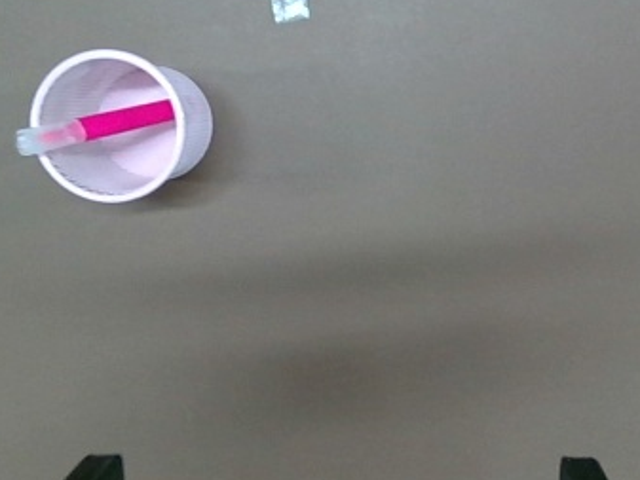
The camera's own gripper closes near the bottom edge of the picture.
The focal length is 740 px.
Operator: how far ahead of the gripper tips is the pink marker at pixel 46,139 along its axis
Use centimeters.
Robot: Approx. 26.8 centimeters
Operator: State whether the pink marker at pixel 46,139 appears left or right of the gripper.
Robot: Left
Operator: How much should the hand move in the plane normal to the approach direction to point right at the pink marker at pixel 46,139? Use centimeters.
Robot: 19.0 centimeters left, then 7.2 centimeters up
